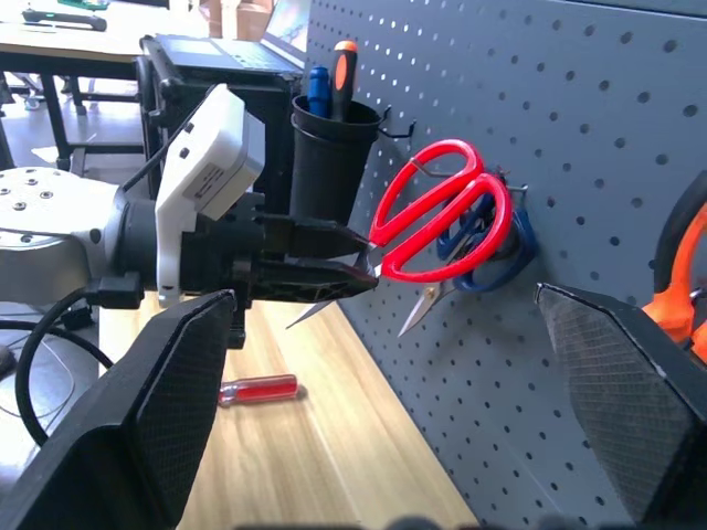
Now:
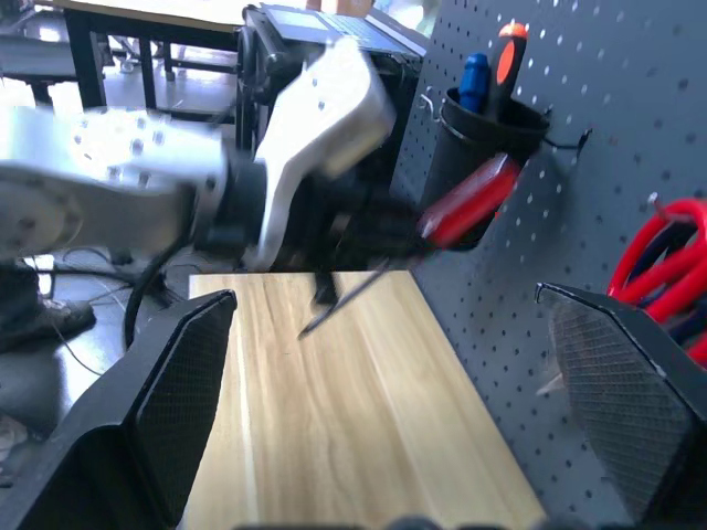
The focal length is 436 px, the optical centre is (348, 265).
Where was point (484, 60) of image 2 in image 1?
[324, 71]
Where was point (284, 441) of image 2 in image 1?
hidden
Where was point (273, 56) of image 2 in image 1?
[165, 82]
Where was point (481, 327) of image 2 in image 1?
[369, 302]
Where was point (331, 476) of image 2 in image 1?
[241, 444]
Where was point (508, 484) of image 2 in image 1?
[400, 430]
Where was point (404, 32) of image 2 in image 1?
[294, 53]
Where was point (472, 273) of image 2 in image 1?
hidden
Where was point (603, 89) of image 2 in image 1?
[418, 88]
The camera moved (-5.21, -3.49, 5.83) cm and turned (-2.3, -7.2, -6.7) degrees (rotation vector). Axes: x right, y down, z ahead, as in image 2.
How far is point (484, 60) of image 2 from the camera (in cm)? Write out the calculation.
Match in image 1: (324, 71)
Lens distortion: small
With the camera's turn undone = (324, 71) rotated by (2.3, 7.2, 6.7) degrees = (403, 50)
Shift in x = 403 - 484 = -81 px
Pixels from centre = 403 - 348 = 55 px
Depth = (focal length · move right - pixels from centre · move ahead) / shift = (436 · (-5.21) - 55 · 5.83) / (-81) = (-2271.56 - 320.65) / (-81) = -2592.21 / (-81) = 32.0 cm
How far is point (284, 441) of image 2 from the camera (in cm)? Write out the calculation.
Match in image 1: hidden, so can't triangulate
Estimated depth ≈ 37.7 cm
